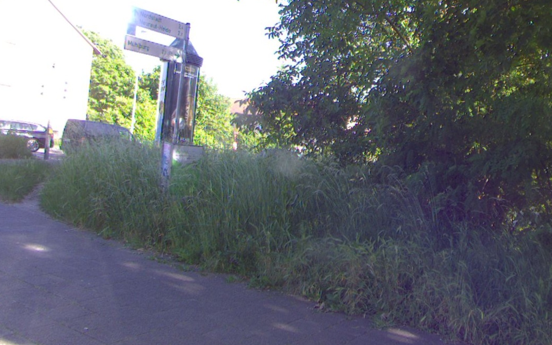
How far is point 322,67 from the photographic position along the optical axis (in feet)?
32.4

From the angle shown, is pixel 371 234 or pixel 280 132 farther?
pixel 280 132

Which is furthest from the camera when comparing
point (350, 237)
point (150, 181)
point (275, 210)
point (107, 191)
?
point (150, 181)

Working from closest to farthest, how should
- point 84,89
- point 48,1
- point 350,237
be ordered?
point 350,237 → point 48,1 → point 84,89

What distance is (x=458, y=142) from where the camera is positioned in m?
7.64

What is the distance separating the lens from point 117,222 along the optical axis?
7531mm

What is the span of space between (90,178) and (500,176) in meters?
6.39

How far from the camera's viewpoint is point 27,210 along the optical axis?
890 cm

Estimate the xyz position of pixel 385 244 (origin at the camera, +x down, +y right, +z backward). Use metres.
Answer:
(0.69, 1.10, -5.07)

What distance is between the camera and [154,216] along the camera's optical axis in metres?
6.94

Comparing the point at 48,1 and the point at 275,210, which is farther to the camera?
the point at 48,1

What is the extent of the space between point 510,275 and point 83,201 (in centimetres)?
617

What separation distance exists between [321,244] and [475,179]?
8.30 ft

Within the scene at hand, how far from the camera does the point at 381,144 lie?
768cm

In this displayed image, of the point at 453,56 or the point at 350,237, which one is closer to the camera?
the point at 350,237

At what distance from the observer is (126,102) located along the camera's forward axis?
41494mm

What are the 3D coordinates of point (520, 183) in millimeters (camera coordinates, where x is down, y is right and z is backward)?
(143, 3282, -6609)

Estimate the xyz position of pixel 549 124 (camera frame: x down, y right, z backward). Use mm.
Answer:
(-607, 3557, -6345)

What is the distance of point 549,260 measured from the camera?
5.39m

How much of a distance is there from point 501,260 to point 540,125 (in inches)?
70.9

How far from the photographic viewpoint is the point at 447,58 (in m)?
7.31

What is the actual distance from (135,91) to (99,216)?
109 feet

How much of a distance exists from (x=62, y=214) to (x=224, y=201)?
9.75ft
